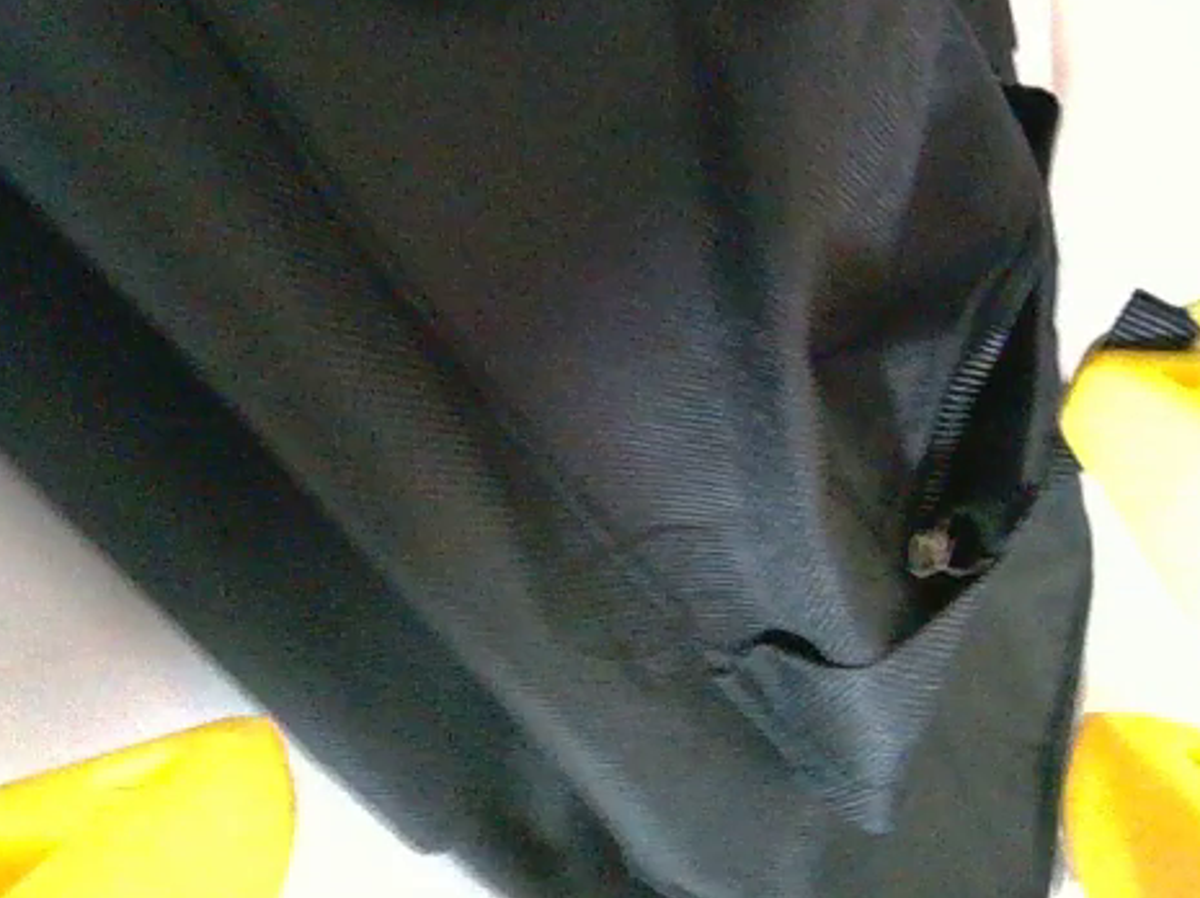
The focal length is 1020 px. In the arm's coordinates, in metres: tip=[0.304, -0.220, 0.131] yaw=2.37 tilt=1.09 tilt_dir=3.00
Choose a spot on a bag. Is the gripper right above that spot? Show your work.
Bag: pixel (468, 210)
Where the gripper would land: (68, 667)
Offset right in the image ≈ 0.009 m
Offset up in the image ≈ 0.061 m
Image right, in the arm's axes = (cos(yaw), sin(yaw)) = (cos(2.37), sin(2.37)) = (-0.717, 0.697)
Image up, in the arm's axes = (-sin(yaw), cos(yaw)) = (-0.697, -0.717)
Move = offset right × image right + offset up × image up = 0.009 × (-0.717, 0.697) + 0.061 × (-0.697, -0.717) = (-0.049, -0.037) m
New position = tip + move = (0.304, -0.220) + (-0.049, -0.037) = (0.255, -0.257) m
Distance to move = √((-0.049)² + (-0.037)²) = 0.061 m
Lined up (within 0.02 m)? 0.061 ≥ 0.02, so no
